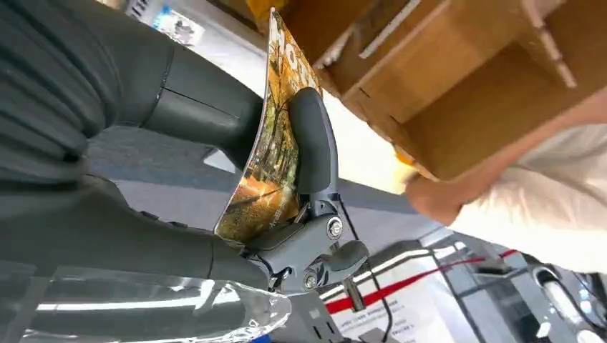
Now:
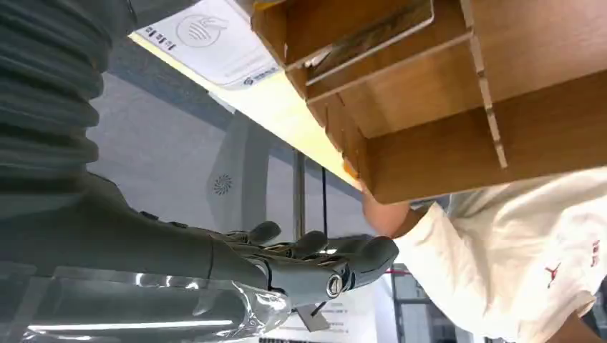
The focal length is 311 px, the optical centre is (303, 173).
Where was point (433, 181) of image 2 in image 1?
[496, 135]
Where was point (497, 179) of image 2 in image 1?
[570, 102]
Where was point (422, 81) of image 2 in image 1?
[442, 40]
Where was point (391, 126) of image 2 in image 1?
[423, 101]
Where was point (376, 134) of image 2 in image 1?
[409, 116]
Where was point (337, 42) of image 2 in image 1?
[358, 20]
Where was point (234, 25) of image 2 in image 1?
[235, 57]
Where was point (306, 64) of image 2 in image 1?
[327, 62]
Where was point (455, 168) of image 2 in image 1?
[514, 112]
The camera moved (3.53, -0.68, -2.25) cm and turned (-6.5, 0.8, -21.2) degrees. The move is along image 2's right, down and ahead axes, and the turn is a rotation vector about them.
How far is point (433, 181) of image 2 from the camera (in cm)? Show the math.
Match in image 1: (496, 135)
Lens distortion: small
Corrected for the turn = (496, 135) rotated by (6.5, -0.8, 21.2) degrees = (499, 172)
Parallax in x = 499 - 433 = 66 px
Pixels from centre = 499 - 303 = 196 px
Depth = (focal length * move right - pixels from centre * move ahead) / parallax = (311 * 3.53 - 196 * (-2.25)) / 66 = (1097.83 - (-441)) / 66 = 1538.83 / 66 = 23.3 cm
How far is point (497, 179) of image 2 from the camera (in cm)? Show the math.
Match in image 1: (570, 102)
Lens distortion: small
Corrected for the turn = (570, 102) rotated by (6.5, -0.8, 21.2) degrees = (580, 168)
Parallax in x = 580 - 497 = 83 px
Pixels from centre = 580 - 303 = 277 px
Depth = (focal length * move right - pixels from centre * move ahead) / parallax = (311 * 3.53 - 277 * (-2.25)) / 83 = (1097.83 - (-623.25)) / 83 = 1721.08 / 83 = 20.7 cm
